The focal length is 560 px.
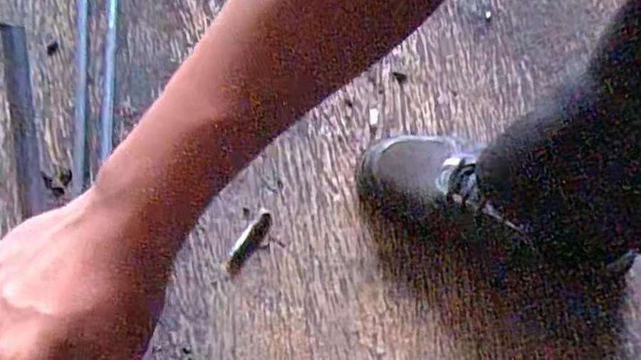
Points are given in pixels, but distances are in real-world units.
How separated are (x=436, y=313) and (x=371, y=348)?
74mm

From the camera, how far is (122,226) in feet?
0.835

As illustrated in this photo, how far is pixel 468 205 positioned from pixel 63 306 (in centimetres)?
38.6

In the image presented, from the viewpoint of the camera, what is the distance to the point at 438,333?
1.821ft

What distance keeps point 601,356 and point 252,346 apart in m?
0.346

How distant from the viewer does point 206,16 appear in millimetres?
683

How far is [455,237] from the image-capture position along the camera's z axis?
1.800ft

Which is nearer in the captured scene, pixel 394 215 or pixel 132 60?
pixel 394 215

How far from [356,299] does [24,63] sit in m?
0.478

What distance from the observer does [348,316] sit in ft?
1.865

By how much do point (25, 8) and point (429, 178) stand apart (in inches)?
21.11

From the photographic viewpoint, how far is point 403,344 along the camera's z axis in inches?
21.84

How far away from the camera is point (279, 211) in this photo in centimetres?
60.1

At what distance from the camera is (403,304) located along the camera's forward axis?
565mm

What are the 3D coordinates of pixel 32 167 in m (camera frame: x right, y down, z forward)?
(-0.322, -0.014, 0.622)

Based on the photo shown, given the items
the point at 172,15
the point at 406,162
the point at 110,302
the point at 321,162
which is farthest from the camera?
the point at 172,15

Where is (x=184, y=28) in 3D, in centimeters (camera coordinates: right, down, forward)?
(-16.6, -18.5, 68.1)

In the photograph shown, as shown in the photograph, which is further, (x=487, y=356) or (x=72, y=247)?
(x=487, y=356)

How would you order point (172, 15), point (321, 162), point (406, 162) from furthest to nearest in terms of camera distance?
point (172, 15) → point (321, 162) → point (406, 162)

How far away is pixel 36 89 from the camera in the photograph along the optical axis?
0.654m

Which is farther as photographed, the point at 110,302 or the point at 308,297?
the point at 308,297

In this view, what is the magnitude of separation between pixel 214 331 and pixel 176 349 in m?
0.042

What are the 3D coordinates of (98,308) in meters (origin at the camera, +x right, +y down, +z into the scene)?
(-0.099, 0.057, 0.247)
